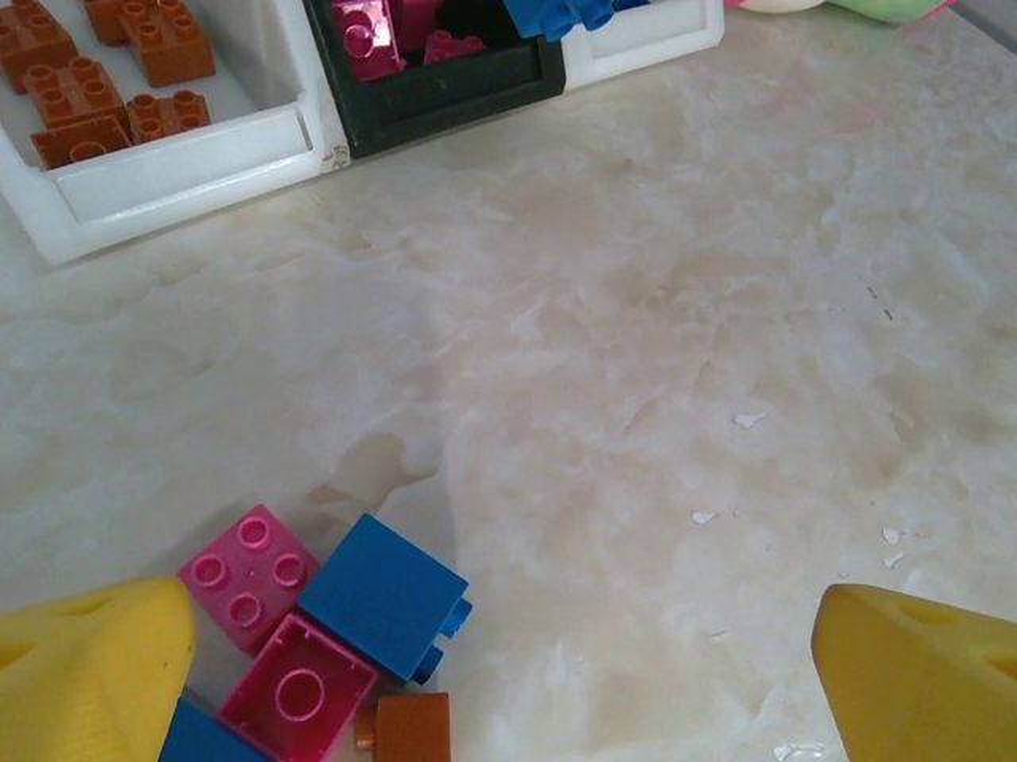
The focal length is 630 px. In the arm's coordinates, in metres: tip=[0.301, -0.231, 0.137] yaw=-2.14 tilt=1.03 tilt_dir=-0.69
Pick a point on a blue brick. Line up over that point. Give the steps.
Blue brick: pixel (383, 596)
Where the gripper would land: (436, 684)
Error right in the picture ≈ -0.016 m
Error up in the picture ≈ 0.023 m
Picture right, in the arm's axes = (cos(yaw), sin(yaw)) = (cos(-2.14), sin(-2.14)) = (-0.539, -0.842)
Picture up, in the arm's axes = (-sin(yaw), cos(yaw)) = (0.842, -0.539)
Move = error right × picture right + error up × picture up = -0.016 × (-0.539, -0.842) + 0.023 × (0.842, -0.539) = (0.028, 0.001) m
Target = tip + move = (0.301, -0.231) + (0.028, 0.001) = (0.329, -0.230) m
Length of the move = √(0.028² + 0.001²) = 0.028 m
Lined up to begin with (within 0.02 m)? 0.028 ≥ 0.02, so no
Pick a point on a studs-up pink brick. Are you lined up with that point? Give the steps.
Studs-up pink brick: pixel (248, 578)
Where the gripper would land: (436, 684)
Error right in the picture ≈ -0.057 m
Error up in the picture ≈ 0.029 m
Picture right, in the arm's axes = (cos(yaw), sin(yaw)) = (cos(-2.14), sin(-2.14)) = (-0.539, -0.842)
Picture up, in the arm's axes = (-sin(yaw), cos(yaw)) = (0.842, -0.539)
Move = error right × picture right + error up × picture up = -0.057 × (-0.539, -0.842) + 0.029 × (0.842, -0.539) = (0.055, 0.032) m
Target = tip + move = (0.301, -0.231) + (0.055, 0.032) = (0.356, -0.199) m
Length of the move = √(0.055² + 0.032²) = 0.064 m
Lined up (within 0.02 m)? 0.064 ≥ 0.02, so no
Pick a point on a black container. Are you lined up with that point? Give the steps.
Black container: pixel (398, 110)
Where the gripper would land: (436, 684)
Error right in the picture ≈ -0.032 m
Error up in the picture ≈ 0.225 m
Picture right, in the arm's axes = (cos(yaw), sin(yaw)) = (cos(-2.14), sin(-2.14)) = (-0.539, -0.842)
Picture up, in the arm's axes = (-sin(yaw), cos(yaw)) = (0.842, -0.539)
Move = error right × picture right + error up × picture up = -0.032 × (-0.539, -0.842) + 0.225 × (0.842, -0.539) = (0.207, -0.094) m
Target = tip + move = (0.301, -0.231) + (0.207, -0.094) = (0.508, -0.325) m
Length of the move = √(0.207² + (-0.094)²) = 0.227 m
Lined up (within 0.02 m)? 0.227 ≥ 0.02, so no
